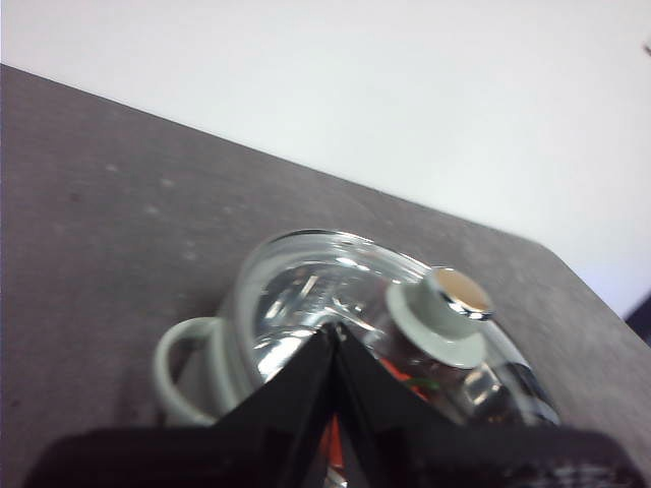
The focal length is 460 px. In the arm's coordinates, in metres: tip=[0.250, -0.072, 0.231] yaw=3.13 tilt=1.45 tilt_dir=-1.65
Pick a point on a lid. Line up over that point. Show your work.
Lid: pixel (326, 295)
Where the gripper would land: below the image
Offset right in the image ≈ 0.052 m
Offset up in the image ≈ 0.206 m
Image right, in the arm's axes = (cos(yaw), sin(yaw)) = (cos(3.13), sin(3.13)) = (-1.000, 0.012)
Image up, in the arm's axes = (-sin(yaw), cos(yaw)) = (-0.012, -1.000)
Move = offset right × image right + offset up × image up = 0.052 × (-1.000, 0.012) + 0.206 × (-0.012, -1.000) = (-0.054, -0.205) m
Goal = tip + move = (0.250, -0.072) + (-0.054, -0.205) = (0.196, -0.277) m
Length of the move = √((-0.054)² + (-0.205)²) = 0.212 m
Lined up already (within 0.02 m)? 0.212 ≥ 0.02, so no
